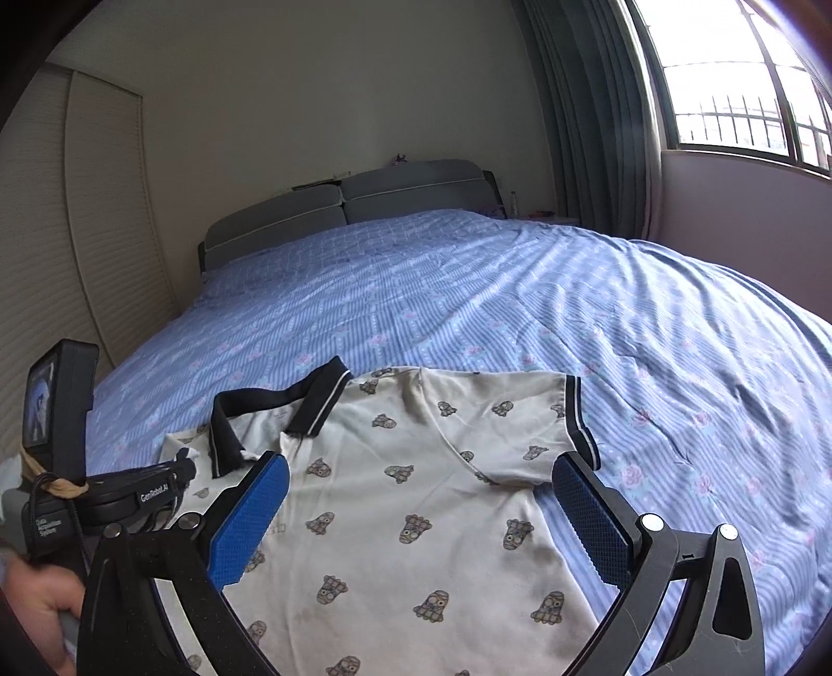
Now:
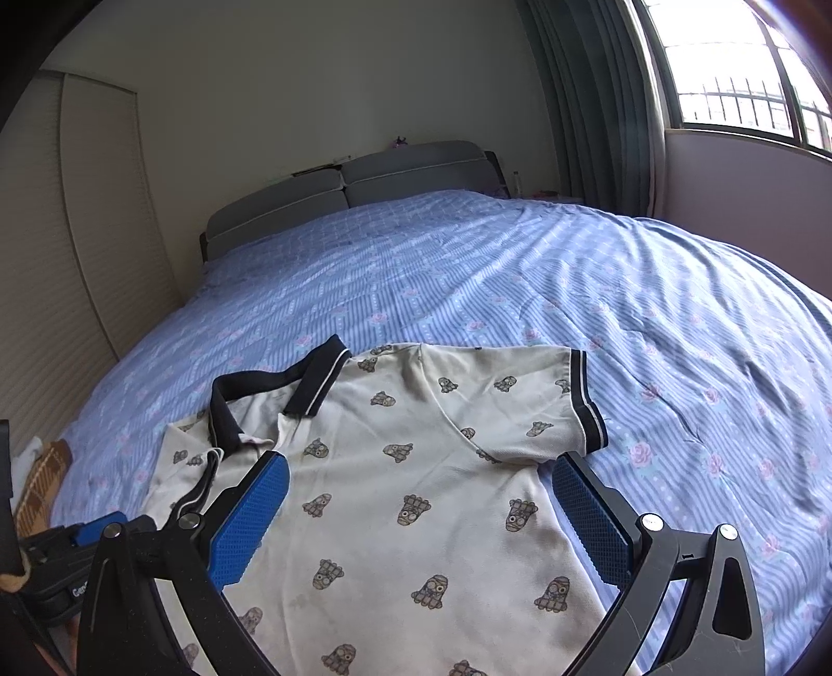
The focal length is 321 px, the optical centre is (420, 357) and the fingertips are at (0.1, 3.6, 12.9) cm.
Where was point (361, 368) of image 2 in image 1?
[362, 390]
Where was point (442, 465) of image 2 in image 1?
[443, 486]
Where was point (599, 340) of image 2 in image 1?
[593, 365]
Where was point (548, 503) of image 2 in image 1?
[543, 522]
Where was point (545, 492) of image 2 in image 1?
[540, 512]
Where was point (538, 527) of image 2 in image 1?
[534, 545]
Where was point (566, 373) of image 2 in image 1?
[561, 398]
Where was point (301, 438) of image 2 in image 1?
[304, 457]
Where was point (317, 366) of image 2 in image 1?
[319, 386]
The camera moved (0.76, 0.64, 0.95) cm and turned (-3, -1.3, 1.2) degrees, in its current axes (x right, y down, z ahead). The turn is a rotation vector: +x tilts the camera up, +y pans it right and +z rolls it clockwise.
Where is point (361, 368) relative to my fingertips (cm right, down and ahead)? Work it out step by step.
In image 1: (362, 390)
Lens distortion: small
Corrected for the turn = (362, 390) rotated by (3, 1.3, -1.2) degrees = (370, 374)
Shift in x = 370 - 361 = 9 px, too small to triangulate
Depth by eye ≈ 30.7 cm
Right of the camera ≈ -5.8 cm
Down from the camera ≈ 1.1 cm
Offset = (right, down, depth) - fingertips = (-5.8, 1.1, 30.7) - (0.1, 3.6, 12.9) = (-5.9, -2.5, 17.8) cm
Between the fingers? no
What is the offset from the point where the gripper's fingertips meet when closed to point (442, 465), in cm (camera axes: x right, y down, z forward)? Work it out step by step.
In image 1: (443, 486)
Lens distortion: small
Corrected for the turn = (443, 486) rotated by (3, 1.3, -1.2) degrees = (452, 467)
Shift in x = 452 - 442 = 10 px
Pixels from centre = 452 - 420 = 32 px
Depth = (focal length · move right - pixels from centre · move ahead) / shift = (321 · 0.76 - 32 · 0.95) / 10 = (243.96 - 30.4) / 10 = 213.56 / 10 = 21.4 cm
Right of the camera ≈ 1.5 cm
Down from the camera ≈ 7.4 cm
Offset = (right, down, depth) - fingertips = (1.5, 7.4, 21.4) - (0.1, 3.6, 12.9) = (1.4, 3.8, 8.5) cm
Between the fingers? no
